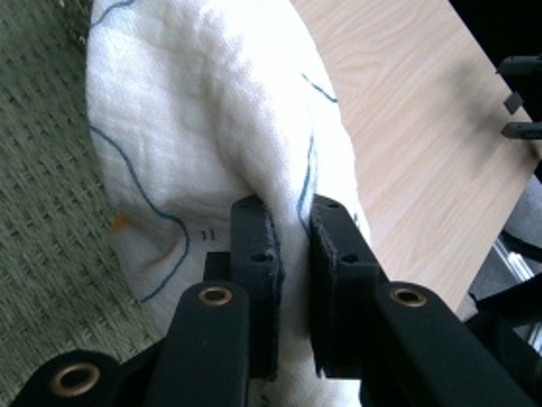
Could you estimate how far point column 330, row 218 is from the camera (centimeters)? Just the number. 9.4
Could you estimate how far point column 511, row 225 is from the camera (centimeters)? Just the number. 156.4
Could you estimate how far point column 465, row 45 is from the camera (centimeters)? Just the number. 58.4
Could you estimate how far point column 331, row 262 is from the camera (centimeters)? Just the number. 8.0
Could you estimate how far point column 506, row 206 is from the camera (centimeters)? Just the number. 52.1
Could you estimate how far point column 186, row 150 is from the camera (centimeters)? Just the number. 11.4
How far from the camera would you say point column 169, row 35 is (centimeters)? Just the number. 10.8
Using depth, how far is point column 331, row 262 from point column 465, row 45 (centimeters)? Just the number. 60.7
